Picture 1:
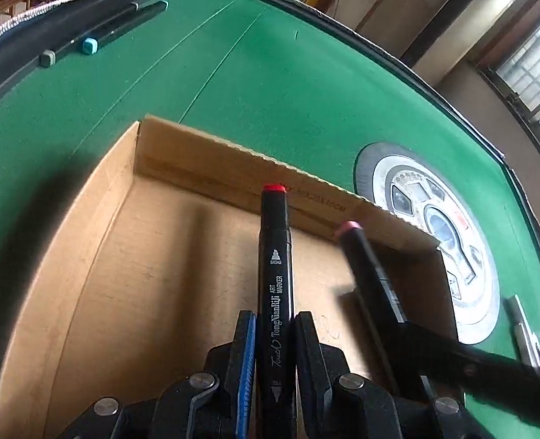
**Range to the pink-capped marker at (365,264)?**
~15.2 cm

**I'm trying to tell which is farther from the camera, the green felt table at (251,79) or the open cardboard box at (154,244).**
the green felt table

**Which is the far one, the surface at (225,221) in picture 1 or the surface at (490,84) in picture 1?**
the surface at (490,84) in picture 1

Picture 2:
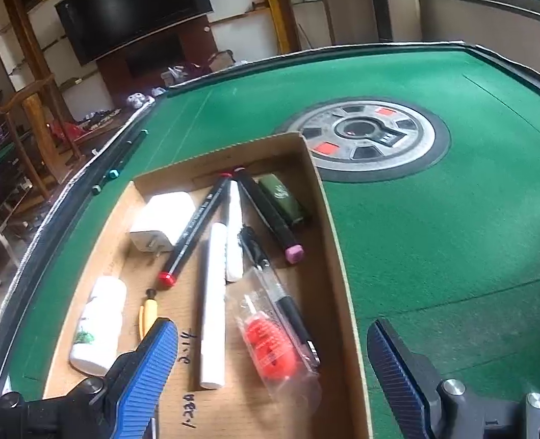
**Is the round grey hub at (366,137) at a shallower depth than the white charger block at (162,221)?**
no

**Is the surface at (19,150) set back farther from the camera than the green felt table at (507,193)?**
yes

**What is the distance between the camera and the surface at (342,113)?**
~41.9 cm

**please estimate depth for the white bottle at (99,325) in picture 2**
~19.7 cm

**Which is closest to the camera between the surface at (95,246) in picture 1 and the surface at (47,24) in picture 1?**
the surface at (95,246) in picture 1

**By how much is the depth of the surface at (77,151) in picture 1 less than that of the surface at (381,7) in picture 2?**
152.9 cm

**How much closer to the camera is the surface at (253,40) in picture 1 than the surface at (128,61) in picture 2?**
193.3 cm

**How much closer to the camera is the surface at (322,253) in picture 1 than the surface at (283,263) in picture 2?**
5.3 cm

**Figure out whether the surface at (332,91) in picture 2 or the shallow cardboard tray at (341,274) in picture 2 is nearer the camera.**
the shallow cardboard tray at (341,274) in picture 2

